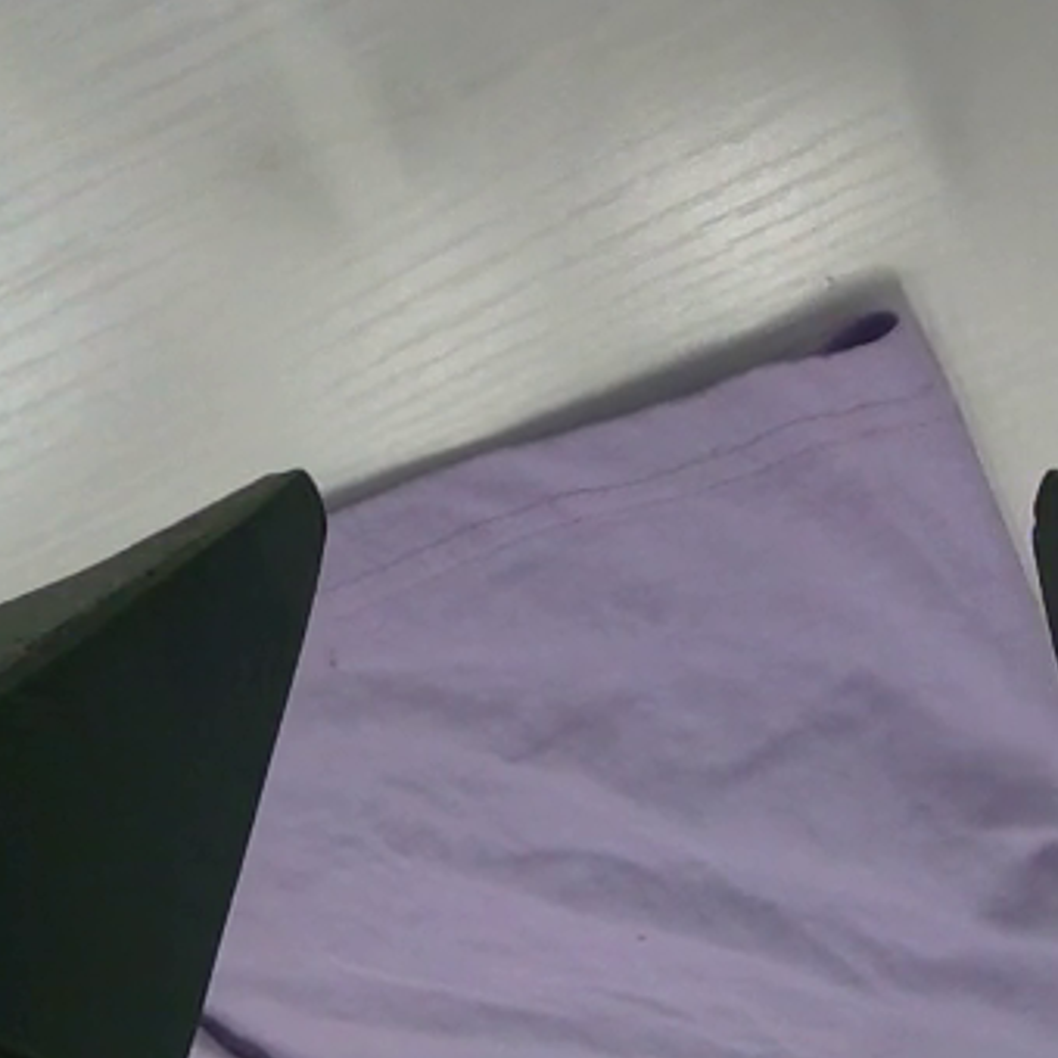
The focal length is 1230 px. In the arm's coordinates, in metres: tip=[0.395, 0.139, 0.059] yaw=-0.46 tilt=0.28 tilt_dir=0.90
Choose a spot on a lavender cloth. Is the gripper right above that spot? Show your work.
Lavender cloth: at (673, 776)
Spot straight below the gripper: (657, 289)
Error right in the image ≈ 0.001 m
Error up in the image ≈ -0.117 m
Image right, in the arm's axes = (cos(yaw), sin(yaw)) = (cos(-0.46), sin(-0.46)) = (0.896, -0.444)
Image up, in the arm's axes = (-sin(yaw), cos(yaw)) = (0.444, 0.896)
Move = error right * image right + error up * image up = 0.001 * (0.896, -0.444) + (-0.117) * (0.444, 0.896) = (-0.051, -0.105) m
Goal = tip + move = (0.395, 0.139) + (-0.051, -0.105) = (0.344, 0.034) m
Length of the move = sqrt((-0.051)^2 + (-0.105)^2) = 0.117 m
Lined up (within 0.02 m)? 0.117 >= 0.02, so no
